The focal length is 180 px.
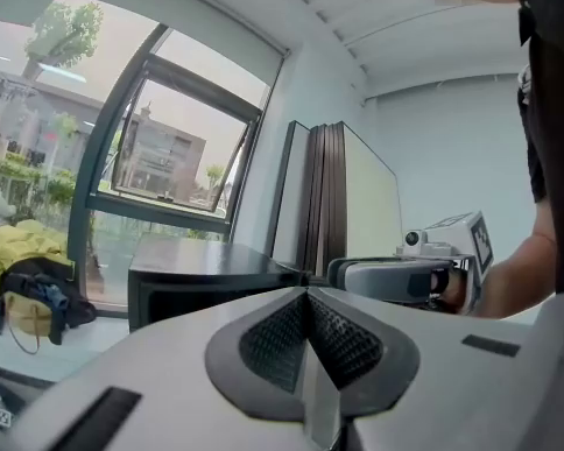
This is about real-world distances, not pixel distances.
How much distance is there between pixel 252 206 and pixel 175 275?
785 millimetres

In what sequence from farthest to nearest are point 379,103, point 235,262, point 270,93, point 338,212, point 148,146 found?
point 379,103 → point 270,93 → point 148,146 → point 338,212 → point 235,262

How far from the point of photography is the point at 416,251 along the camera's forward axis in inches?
6.67

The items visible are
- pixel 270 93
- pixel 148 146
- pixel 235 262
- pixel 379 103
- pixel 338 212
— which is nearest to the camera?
pixel 235 262

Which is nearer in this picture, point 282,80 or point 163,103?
point 163,103

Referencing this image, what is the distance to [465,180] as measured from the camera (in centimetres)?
90.0

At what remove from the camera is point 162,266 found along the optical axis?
0.303 meters

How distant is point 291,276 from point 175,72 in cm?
132.6

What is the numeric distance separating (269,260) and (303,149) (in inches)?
30.67

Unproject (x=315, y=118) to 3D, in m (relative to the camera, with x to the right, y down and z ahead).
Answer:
(0.236, -0.808, 1.161)

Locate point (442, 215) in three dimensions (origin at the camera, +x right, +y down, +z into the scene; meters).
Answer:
(1.234, -0.053, 1.039)

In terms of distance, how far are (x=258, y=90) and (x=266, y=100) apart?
0.416ft

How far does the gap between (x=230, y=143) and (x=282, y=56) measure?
36.08 inches

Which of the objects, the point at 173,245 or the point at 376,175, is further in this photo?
the point at 376,175

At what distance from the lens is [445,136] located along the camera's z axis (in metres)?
1.003

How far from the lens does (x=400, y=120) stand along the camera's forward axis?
1317 mm

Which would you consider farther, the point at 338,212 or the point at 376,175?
the point at 376,175

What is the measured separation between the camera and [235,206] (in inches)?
46.53

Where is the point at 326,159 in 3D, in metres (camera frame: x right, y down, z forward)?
(0.242, -0.365, 0.896)

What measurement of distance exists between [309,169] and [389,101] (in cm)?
144.4

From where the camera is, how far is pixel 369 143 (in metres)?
1.548

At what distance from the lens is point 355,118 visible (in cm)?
148.5

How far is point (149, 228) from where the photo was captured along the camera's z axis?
3.248 feet
